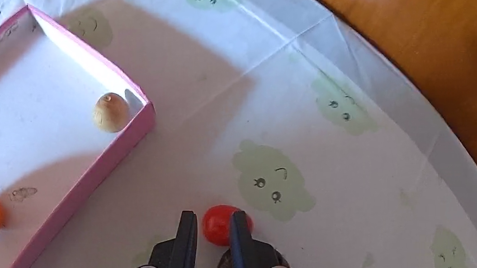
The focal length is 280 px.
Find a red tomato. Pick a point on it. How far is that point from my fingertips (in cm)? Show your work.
Where the fingertips would meet: pixel (215, 221), depth: about 12.9 cm
Red tomato: pixel (217, 220), depth: about 16.0 cm
Ahead = object depth - fingertip depth = 16.0 - 12.9 = 3.1 cm
Right of the fingertips: about 0.1 cm
Down from the fingertips: about 0.8 cm
Straight-line distance = sqrt(ahead^2 + right^2 + down^2) = sqrt(3.1^2 + 0.1^2 + 0.8^2) = 3.2 cm
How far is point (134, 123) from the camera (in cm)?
16.9
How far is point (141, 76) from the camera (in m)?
0.213
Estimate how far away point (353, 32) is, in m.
0.250
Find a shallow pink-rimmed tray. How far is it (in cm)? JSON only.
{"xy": [8, 128], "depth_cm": 18.5}
